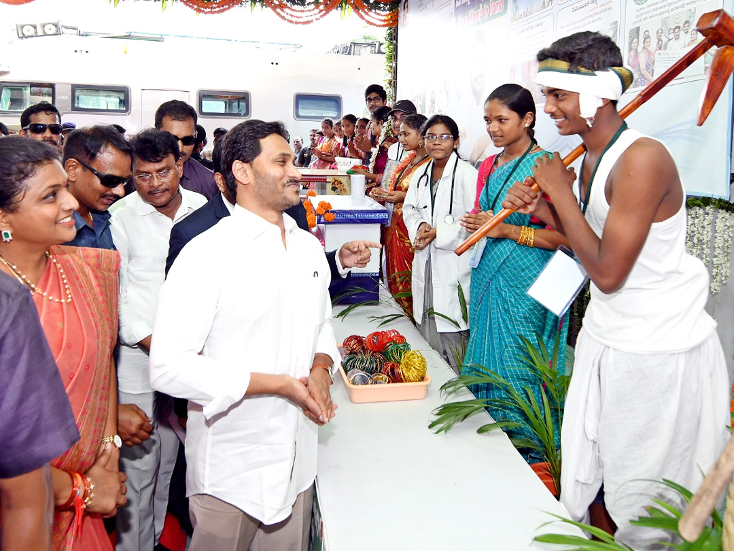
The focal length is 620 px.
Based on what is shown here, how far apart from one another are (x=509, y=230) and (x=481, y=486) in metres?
1.31

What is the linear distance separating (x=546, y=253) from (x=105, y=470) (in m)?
1.95

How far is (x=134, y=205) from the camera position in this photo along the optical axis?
2.45 meters

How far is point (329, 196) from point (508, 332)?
8.13 ft

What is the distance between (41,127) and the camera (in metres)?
4.59

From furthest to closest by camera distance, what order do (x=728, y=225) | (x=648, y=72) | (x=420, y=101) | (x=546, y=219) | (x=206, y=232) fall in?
(x=420, y=101)
(x=648, y=72)
(x=728, y=225)
(x=546, y=219)
(x=206, y=232)

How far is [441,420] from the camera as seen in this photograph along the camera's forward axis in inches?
78.5

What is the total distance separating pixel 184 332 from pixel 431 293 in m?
2.59

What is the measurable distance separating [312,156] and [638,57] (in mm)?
6764

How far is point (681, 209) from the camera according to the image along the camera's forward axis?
161cm

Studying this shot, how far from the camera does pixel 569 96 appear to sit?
5.80 feet

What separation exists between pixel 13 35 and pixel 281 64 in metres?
4.20

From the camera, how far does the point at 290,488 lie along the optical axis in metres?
1.66

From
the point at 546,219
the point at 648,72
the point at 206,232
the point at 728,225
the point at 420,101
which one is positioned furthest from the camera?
the point at 420,101

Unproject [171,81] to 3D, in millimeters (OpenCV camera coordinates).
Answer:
(-3208, -3177, 10308)

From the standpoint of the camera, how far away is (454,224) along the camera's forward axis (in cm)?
368

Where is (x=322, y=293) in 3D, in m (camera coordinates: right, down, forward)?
(-0.13, 0.05, 1.82)

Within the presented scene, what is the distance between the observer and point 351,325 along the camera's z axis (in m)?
3.22

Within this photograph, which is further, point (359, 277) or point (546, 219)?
point (359, 277)

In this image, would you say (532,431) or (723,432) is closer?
(723,432)

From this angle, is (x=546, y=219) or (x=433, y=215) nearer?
(x=546, y=219)

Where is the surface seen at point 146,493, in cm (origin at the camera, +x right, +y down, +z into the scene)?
(-83, 82, 237)

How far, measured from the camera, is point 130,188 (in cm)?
298
